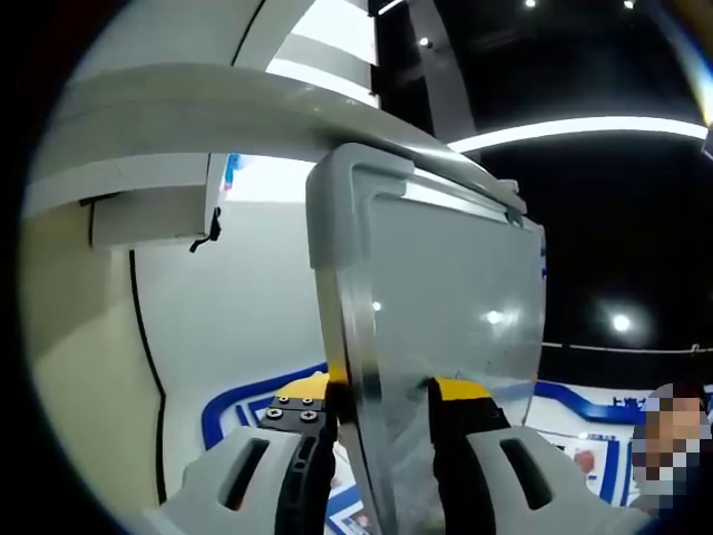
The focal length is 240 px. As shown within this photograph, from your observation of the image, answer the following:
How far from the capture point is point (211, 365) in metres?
1.213

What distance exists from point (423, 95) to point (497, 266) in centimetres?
265.5

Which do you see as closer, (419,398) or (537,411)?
(419,398)

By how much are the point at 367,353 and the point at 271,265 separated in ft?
5.353

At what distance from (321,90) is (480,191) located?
15.8 cm

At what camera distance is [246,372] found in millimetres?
1394

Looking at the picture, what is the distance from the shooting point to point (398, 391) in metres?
0.106

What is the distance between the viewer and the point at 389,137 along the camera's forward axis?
9.9 cm

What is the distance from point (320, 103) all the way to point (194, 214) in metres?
0.617

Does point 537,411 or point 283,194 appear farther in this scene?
point 283,194

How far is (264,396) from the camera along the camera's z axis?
1.358 meters

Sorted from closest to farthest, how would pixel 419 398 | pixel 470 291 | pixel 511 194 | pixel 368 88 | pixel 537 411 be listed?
pixel 419 398
pixel 470 291
pixel 511 194
pixel 537 411
pixel 368 88

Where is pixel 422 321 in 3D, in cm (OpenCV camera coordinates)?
(2.6, 2.8, 12.1)

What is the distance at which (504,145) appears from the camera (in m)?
1.602

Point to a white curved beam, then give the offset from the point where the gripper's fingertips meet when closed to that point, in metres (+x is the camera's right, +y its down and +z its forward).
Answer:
[212,100], offset (-0.051, -0.106, -0.076)

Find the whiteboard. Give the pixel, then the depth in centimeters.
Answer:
(446, 290), 13.9 centimeters

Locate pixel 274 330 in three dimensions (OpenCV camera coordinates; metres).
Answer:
(-0.725, 0.447, 1.566)

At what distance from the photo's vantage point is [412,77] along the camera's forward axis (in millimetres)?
2046

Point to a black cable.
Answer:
(149,358)

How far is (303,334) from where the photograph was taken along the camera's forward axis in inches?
67.72
